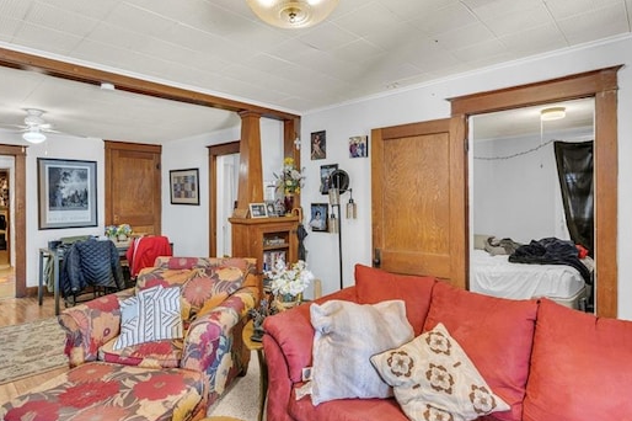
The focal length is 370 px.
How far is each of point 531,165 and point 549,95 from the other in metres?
3.57

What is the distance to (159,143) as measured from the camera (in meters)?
6.43

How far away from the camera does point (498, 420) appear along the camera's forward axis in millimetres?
1607

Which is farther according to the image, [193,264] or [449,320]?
[193,264]

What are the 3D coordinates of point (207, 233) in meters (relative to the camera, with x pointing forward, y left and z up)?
(5.61, 1.69, -0.35)

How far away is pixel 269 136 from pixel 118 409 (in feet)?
11.8

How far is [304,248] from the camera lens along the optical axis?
4380 mm

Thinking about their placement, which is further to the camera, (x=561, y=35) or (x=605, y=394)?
(x=561, y=35)

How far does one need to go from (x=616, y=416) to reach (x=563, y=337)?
1.03ft

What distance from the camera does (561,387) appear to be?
151 centimetres

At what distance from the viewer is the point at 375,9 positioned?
212 cm

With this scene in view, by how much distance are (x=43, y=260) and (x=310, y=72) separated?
4548 mm

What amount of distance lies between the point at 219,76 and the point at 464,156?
2217mm

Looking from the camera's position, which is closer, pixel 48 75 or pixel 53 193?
pixel 48 75

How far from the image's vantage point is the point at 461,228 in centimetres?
321

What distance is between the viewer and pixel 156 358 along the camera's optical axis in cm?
214

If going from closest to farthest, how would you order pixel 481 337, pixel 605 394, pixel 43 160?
pixel 605 394
pixel 481 337
pixel 43 160

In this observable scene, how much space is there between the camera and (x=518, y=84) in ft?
9.87

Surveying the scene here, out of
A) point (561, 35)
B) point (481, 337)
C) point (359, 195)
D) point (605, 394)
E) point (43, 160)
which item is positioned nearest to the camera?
point (605, 394)

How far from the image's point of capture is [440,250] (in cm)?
332

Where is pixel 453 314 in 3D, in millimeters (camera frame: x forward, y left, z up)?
(1959, -714, -545)

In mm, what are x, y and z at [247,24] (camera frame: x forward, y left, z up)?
(2249, 422, 1139)

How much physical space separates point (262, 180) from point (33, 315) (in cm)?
327
